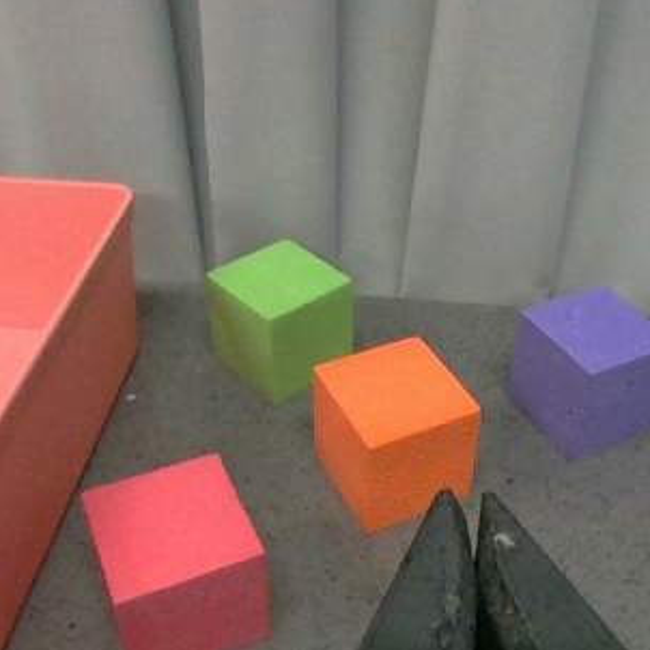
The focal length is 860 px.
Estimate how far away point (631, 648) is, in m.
0.369
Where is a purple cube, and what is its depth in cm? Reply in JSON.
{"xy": [588, 366], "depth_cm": 42.7}
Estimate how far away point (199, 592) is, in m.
0.321
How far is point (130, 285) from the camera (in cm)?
48.3
